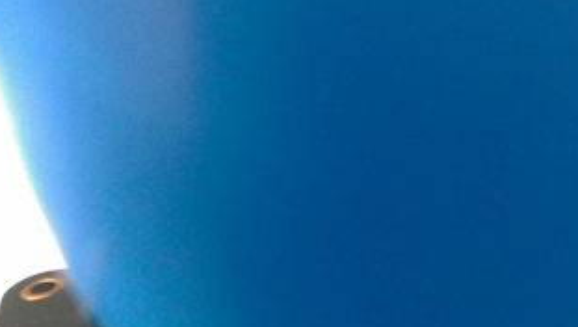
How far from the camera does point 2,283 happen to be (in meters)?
0.182

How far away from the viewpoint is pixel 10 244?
19.6cm

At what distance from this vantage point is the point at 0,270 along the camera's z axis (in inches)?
7.38

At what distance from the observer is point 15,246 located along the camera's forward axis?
7.70 inches
